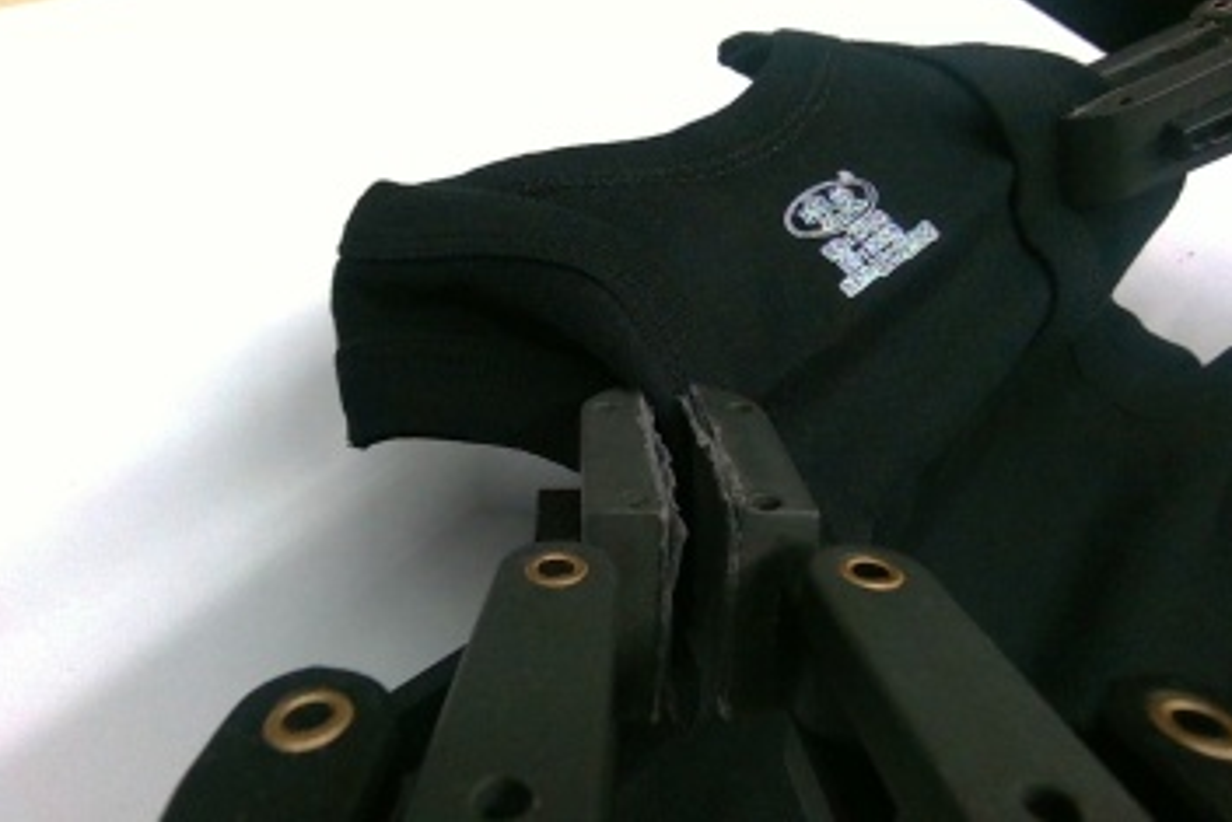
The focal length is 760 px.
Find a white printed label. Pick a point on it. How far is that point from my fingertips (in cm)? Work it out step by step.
Where the fingertips would meet: pixel (667, 445), depth ≈ 11.2 cm
White printed label: pixel (859, 229), depth ≈ 14.4 cm
Forward = object depth − fingertip depth = 14.4 − 11.2 = 3.2 cm
Right of the fingertips ≈ 4.0 cm
Down from the fingertips ≈ -3.9 cm
Total distance = √(forward² + right² + down²) = √(3.2² + 4.0² + (-3.9)²) = 6.4 cm
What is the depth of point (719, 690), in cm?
8.3
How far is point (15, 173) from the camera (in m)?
0.203
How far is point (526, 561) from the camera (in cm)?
7.3
